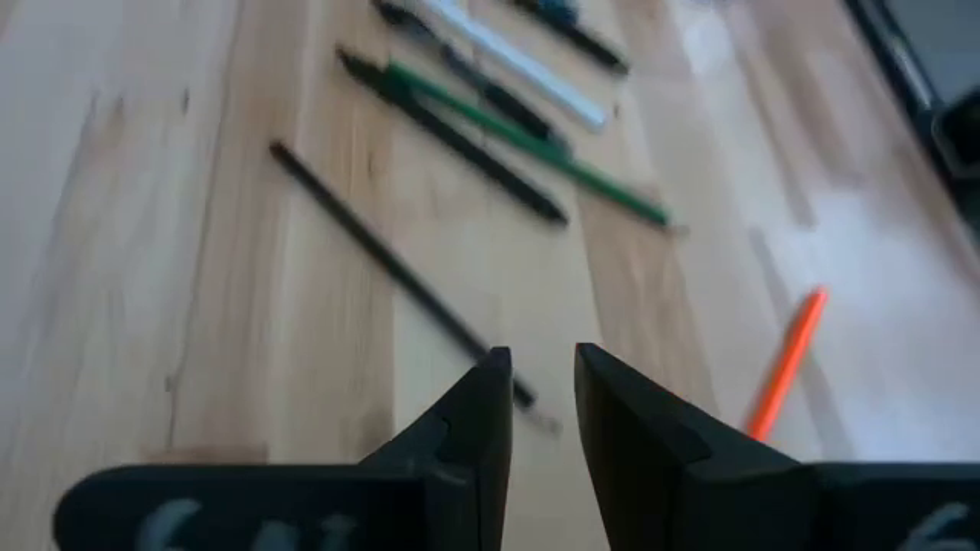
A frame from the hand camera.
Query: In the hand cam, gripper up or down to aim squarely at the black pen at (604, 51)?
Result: up
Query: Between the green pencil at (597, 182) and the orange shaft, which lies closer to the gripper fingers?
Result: green pencil
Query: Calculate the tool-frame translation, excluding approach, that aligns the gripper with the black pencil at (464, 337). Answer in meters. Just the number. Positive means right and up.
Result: [-0.023, -0.035]
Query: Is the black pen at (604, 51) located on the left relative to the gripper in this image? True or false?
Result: False.
